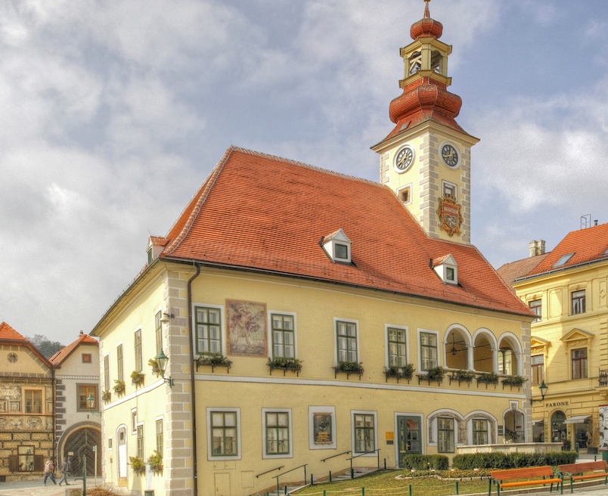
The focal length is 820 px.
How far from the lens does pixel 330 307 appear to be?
95.5 feet

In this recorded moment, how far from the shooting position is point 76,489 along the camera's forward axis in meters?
28.6

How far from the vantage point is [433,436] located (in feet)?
103

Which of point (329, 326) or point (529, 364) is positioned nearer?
point (329, 326)

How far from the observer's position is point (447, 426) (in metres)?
31.9

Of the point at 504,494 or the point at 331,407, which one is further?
the point at 331,407

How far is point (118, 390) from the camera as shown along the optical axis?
31670mm

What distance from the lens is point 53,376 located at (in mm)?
47430

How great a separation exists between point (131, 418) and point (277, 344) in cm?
645

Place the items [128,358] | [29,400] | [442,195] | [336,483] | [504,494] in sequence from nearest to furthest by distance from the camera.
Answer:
[504,494] < [336,483] < [128,358] < [442,195] < [29,400]

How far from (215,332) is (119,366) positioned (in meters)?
7.74

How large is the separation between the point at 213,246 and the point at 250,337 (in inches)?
126

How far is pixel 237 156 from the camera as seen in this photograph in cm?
3274

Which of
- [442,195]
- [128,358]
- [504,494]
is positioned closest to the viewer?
[504,494]

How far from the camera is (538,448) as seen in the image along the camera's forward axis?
79.7 feet

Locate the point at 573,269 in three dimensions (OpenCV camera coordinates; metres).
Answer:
(14.64, 1.17, 44.13)

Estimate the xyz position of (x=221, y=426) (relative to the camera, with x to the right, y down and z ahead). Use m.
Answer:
(-2.55, 5.54, 25.58)

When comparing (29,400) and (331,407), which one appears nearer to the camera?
(331,407)

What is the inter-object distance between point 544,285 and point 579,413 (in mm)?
7530

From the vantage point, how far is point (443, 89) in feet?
133

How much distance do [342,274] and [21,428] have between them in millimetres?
25011

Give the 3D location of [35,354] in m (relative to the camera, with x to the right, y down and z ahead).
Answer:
(-15.38, 6.09, 47.54)

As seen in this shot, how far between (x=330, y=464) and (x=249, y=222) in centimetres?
886
